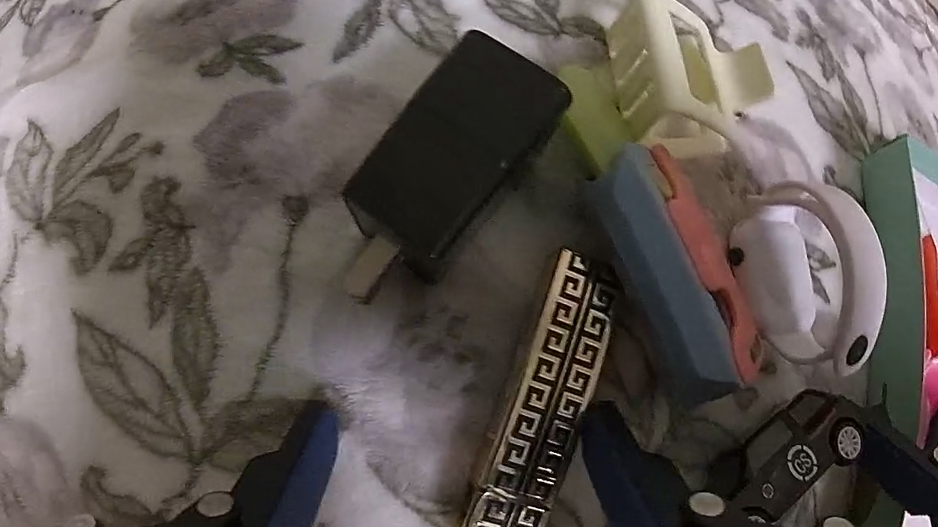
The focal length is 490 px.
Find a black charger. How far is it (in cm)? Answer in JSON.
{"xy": [458, 155], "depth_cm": 9.8}
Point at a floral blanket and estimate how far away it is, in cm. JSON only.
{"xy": [143, 218], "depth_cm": 12.6}
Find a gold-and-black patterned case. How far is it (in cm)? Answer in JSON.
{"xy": [549, 407], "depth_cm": 11.3}
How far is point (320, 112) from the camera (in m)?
0.137
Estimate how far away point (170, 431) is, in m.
0.116
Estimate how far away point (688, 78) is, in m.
0.127
